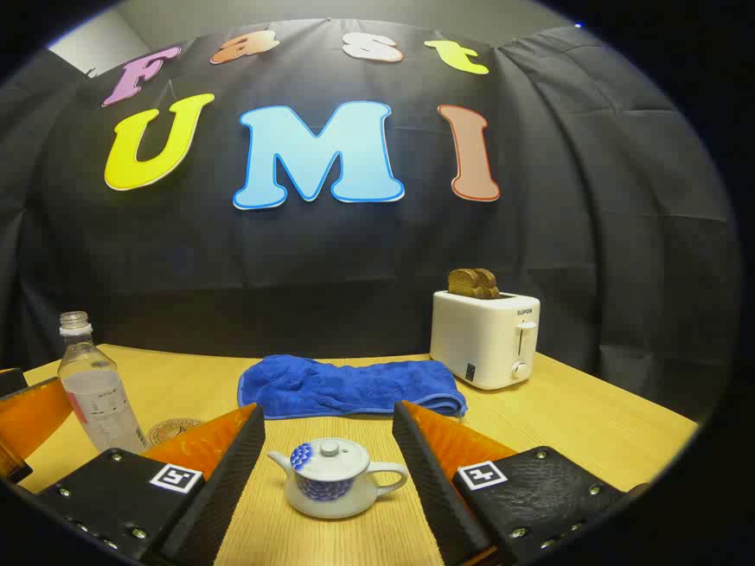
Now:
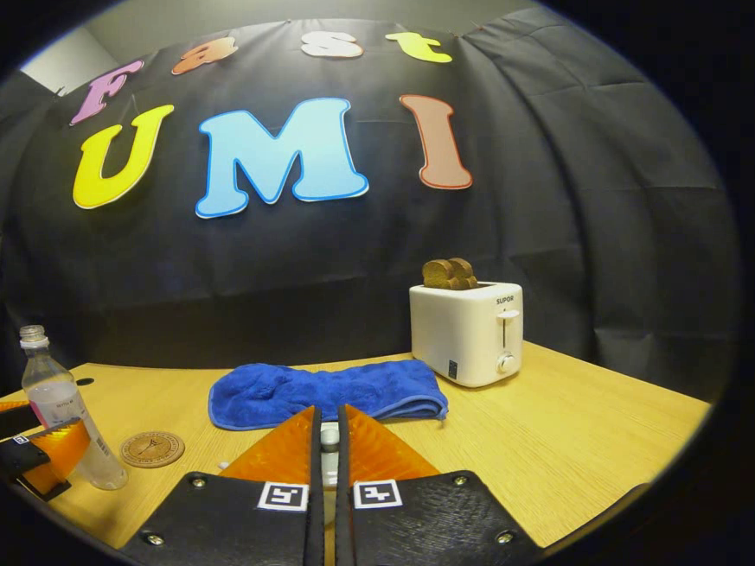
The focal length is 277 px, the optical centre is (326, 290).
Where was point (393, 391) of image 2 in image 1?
[418, 389]
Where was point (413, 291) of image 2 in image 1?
[438, 296]
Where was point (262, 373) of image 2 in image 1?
[291, 365]
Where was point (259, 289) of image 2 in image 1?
[289, 283]
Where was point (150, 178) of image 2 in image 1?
[187, 165]
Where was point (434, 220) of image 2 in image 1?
[460, 230]
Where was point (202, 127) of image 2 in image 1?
[243, 119]
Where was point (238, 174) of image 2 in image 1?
[278, 169]
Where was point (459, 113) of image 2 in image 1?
[493, 127]
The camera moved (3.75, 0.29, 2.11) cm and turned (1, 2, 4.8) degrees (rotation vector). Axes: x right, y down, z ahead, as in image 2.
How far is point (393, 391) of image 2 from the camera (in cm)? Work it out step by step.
In image 1: (418, 389)
Lens distortion: too large to triangulate
Depth ≈ 29.9 cm
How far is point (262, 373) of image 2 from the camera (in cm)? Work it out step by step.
In image 1: (291, 365)
Lens distortion: too large to triangulate
Depth ≈ 38.5 cm
